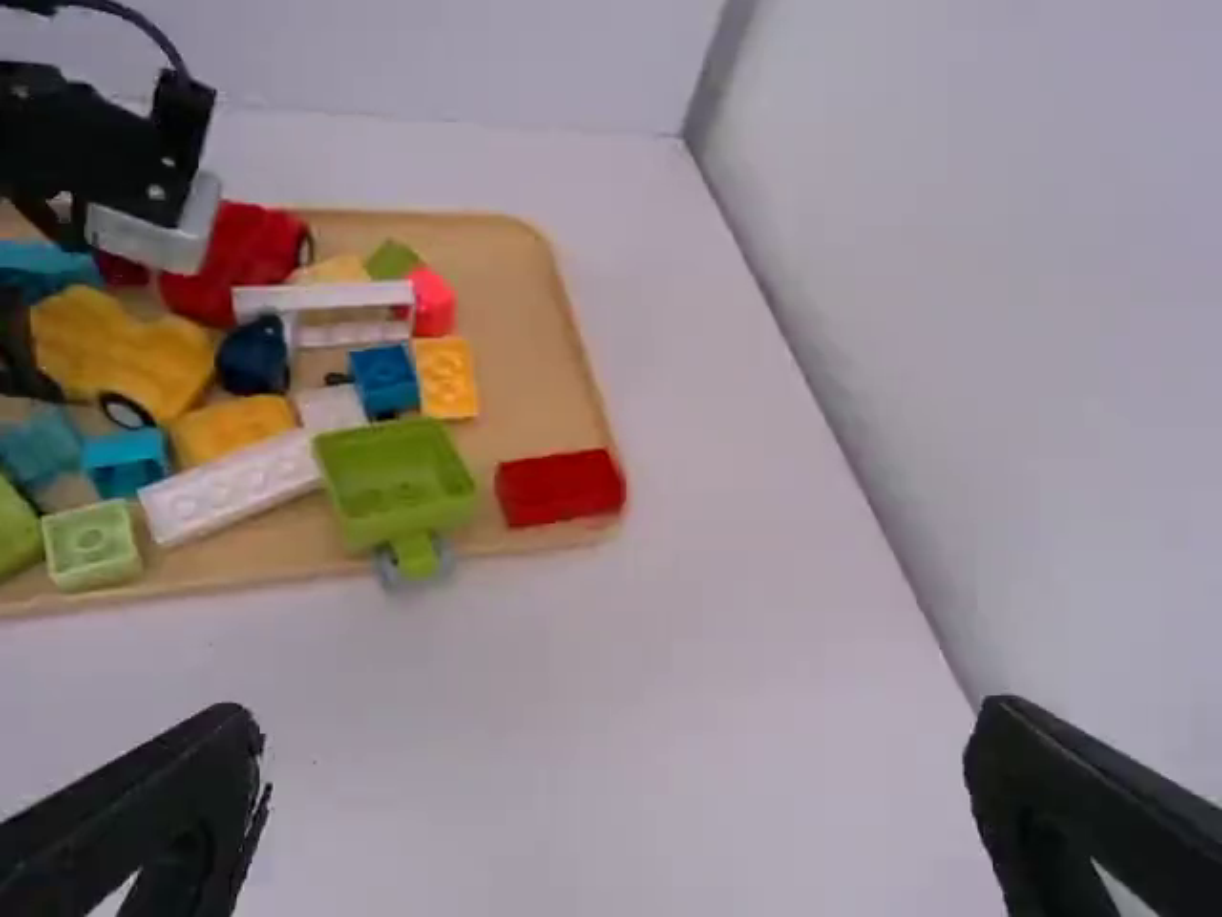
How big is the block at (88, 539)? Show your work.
Real span ≈ 3.7 cm
Edges: (81, 509), (99, 587)
Apparent span = √((99 − 81)² + (587 − 509)²) = 80 px
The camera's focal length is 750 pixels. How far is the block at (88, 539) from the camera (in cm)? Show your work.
Depth = focal length × real span ÷ apparent span = 750 × 3.7 ÷ 80 = 34.7 cm
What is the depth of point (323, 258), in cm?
48.8
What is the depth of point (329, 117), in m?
0.580
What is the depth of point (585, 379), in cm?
48.5
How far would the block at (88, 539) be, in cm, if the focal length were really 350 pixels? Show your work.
Depth = focal length × real span ÷ apparent span = 350 × 3.7 ÷ 80 = 16.2 cm
